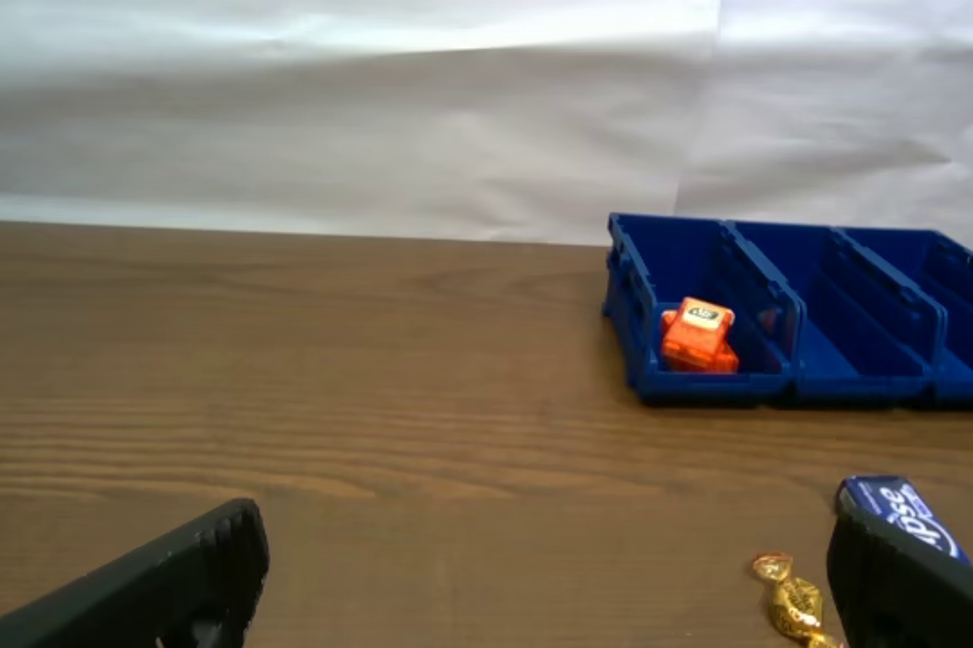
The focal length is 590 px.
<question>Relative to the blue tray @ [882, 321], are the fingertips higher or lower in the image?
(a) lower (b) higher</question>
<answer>a</answer>
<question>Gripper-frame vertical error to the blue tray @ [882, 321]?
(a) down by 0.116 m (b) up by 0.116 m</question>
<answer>a</answer>
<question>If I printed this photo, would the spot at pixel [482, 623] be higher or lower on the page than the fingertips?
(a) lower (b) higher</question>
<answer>a</answer>
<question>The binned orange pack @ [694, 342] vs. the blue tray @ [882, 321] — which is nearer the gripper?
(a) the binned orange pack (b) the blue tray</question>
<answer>a</answer>
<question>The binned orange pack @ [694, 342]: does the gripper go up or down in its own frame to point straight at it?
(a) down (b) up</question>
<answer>a</answer>
